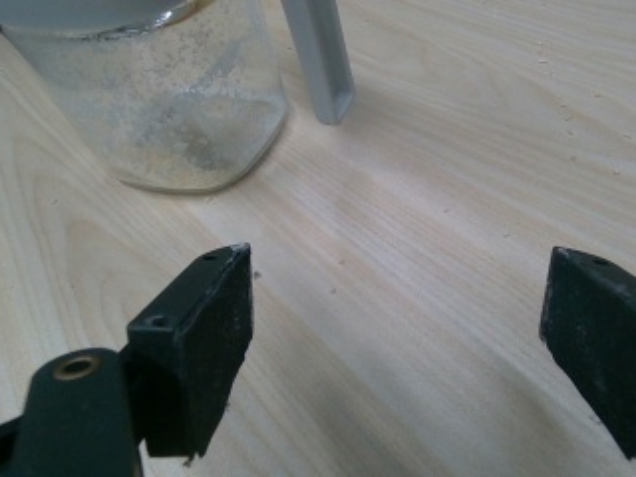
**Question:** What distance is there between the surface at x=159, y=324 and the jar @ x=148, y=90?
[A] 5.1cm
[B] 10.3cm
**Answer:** B

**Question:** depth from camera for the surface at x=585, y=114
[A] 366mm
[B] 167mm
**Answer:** B

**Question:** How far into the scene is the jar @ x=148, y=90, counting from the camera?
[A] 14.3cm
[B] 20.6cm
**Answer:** A

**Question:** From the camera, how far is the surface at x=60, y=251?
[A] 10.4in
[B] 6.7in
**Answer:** B

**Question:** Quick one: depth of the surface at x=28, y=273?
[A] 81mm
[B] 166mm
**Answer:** B

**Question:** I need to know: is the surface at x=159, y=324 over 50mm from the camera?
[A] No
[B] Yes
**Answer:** B

